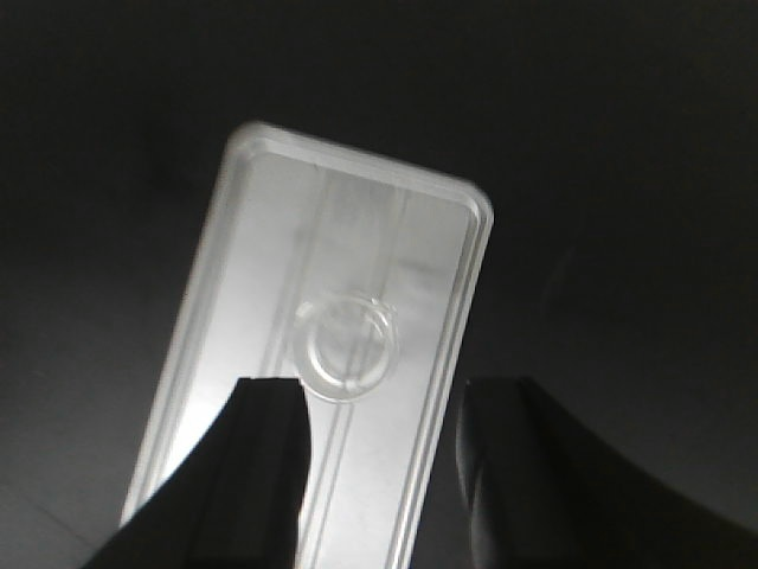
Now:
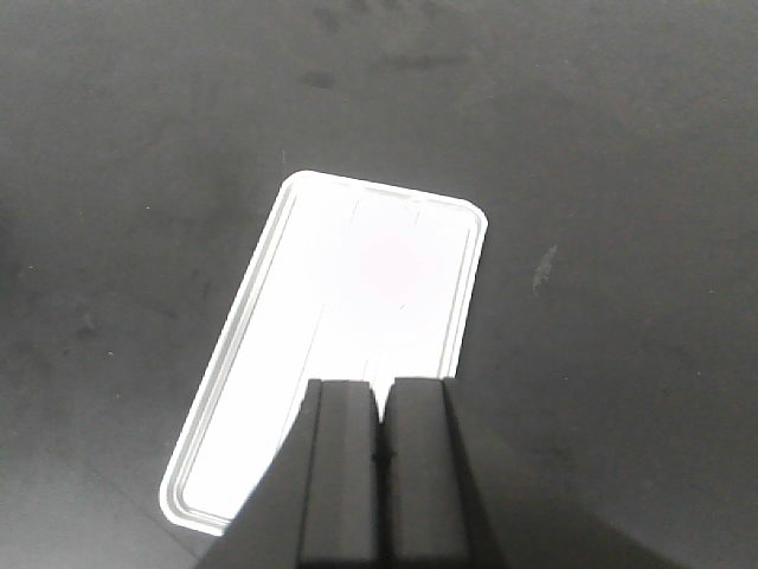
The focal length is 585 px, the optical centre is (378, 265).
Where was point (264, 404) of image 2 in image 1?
hidden
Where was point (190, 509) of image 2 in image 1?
hidden
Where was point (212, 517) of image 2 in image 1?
hidden
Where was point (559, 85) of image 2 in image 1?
[604, 3]
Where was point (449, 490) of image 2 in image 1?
on the gripper
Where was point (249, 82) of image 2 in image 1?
out of view
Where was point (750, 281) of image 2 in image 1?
out of view
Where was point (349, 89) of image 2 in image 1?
out of view
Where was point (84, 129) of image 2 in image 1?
out of view
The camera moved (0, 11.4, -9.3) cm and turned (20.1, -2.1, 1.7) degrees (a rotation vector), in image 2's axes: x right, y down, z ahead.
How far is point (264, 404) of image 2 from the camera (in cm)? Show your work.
In image 1: hidden, so can't triangulate
Depth by eye ≈ 35.5 cm
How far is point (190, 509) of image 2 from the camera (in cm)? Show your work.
In image 1: hidden, so can't triangulate
Depth by eye ≈ 33.1 cm
